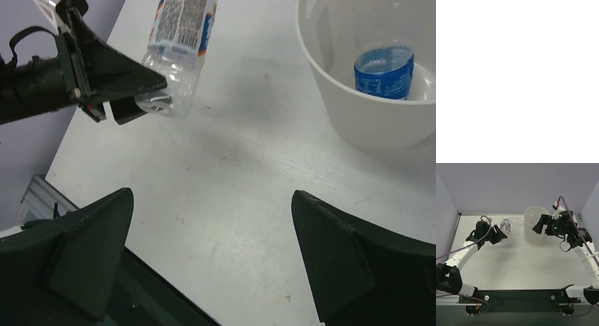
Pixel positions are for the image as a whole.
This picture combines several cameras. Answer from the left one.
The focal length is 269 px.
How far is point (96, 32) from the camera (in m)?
0.734
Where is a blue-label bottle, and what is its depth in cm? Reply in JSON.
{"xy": [383, 71], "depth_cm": 32.5}
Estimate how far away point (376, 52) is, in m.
0.336
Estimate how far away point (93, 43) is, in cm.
28.5
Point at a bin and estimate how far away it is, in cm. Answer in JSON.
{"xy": [368, 130], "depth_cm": 30.0}
